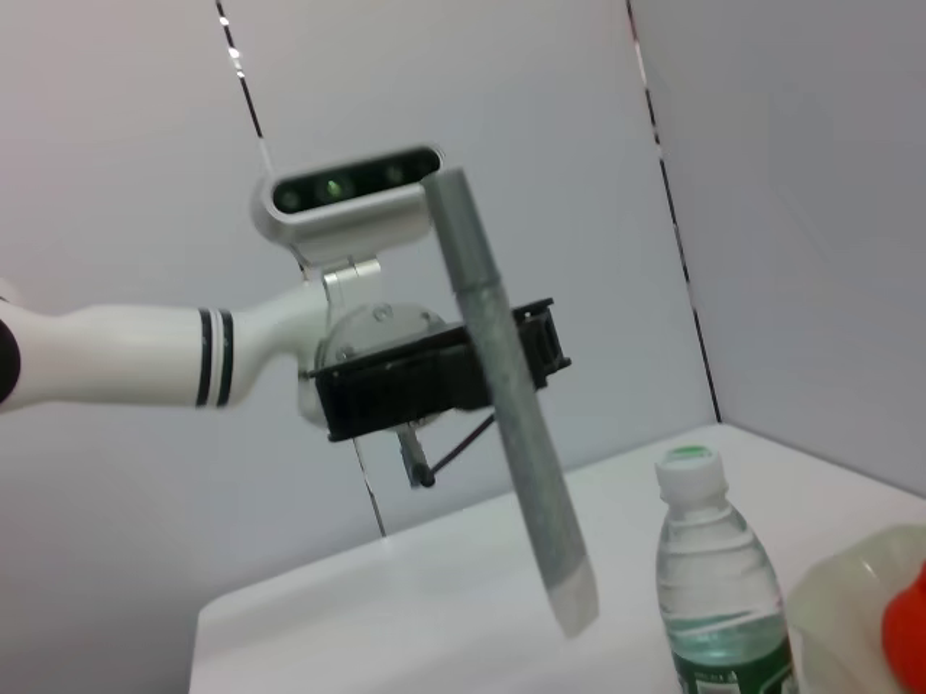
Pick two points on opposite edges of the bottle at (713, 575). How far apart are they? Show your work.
Physical span ≈ 5.5 cm
Opposite edges: (657, 585), (770, 565)
Apparent span = √((770 - 657)² + (585 - 565)²) = 115 px
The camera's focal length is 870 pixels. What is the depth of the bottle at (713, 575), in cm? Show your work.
Depth = focal length · physical span / apparent span = 870 · 5.5 / 115 = 41.6 cm
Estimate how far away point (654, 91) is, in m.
0.930
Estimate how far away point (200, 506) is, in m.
0.902
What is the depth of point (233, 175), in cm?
86.4
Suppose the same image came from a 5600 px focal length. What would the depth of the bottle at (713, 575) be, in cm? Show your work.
Depth = focal length · physical span / apparent span = 5600 · 5.5 / 115 = 267.8 cm
